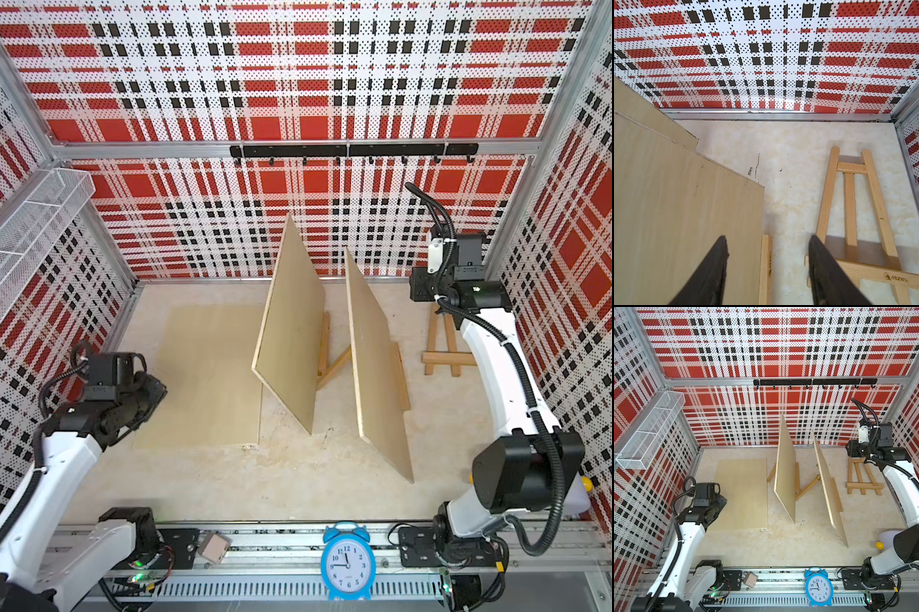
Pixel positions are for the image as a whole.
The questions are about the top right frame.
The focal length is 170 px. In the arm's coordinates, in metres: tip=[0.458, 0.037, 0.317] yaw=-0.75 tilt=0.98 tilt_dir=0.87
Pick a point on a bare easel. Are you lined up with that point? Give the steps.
Bare easel: pixel (851, 211)
Where the gripper would land, going straight down: (775, 252)
Offset right in the picture ≈ 0.167 m
Offset up in the picture ≈ 0.075 m
Picture right, in the arm's axes = (cos(yaw), sin(yaw)) = (cos(-0.75), sin(-0.75)) = (0.732, -0.682)
Picture up, in the arm's axes = (-sin(yaw), cos(yaw)) = (0.682, 0.732)
Move = offset right × picture right + offset up × picture up = 0.167 × (0.732, -0.682) + 0.075 × (0.682, 0.732) = (0.173, -0.059) m
New position = tip + move = (0.458, 0.037) + (0.173, -0.059) = (0.631, -0.022) m
Length of the move = √(0.173² + (-0.059)²) = 0.183 m
Lined up (within 0.02 m)? 0.183 ≥ 0.02, so no
